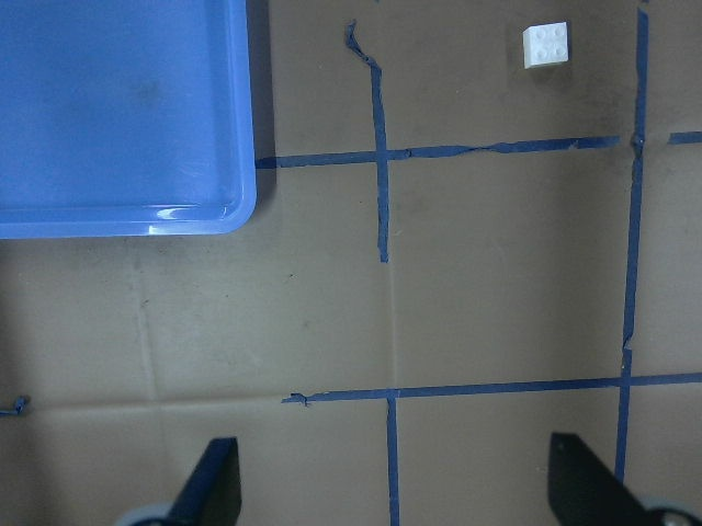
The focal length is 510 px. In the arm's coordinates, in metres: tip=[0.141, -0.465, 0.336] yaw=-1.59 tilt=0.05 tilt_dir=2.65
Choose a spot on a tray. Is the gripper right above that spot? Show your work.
Tray: pixel (127, 137)
Spot straight below the gripper: (375, 273)
Gap right in the image ≈ -0.230 m
Gap up in the image ≈ 0.135 m
Image right, in the arm's axes = (cos(yaw), sin(yaw)) = (cos(-1.59), sin(-1.59)) = (-0.019, -1.000)
Image up, in the arm's axes = (-sin(yaw), cos(yaw)) = (1.000, -0.019)
Move = gap right · image right + gap up · image up = -0.230 · (-0.019, -1.000) + 0.135 · (1.000, -0.019) = (0.139, 0.227) m
Target = tip + move = (0.141, -0.465) + (0.139, 0.227) = (0.280, -0.238) m
Length of the move = √(0.139² + 0.227²) = 0.266 m
Lined up (within 0.02 m)? 0.266 ≥ 0.02, so no
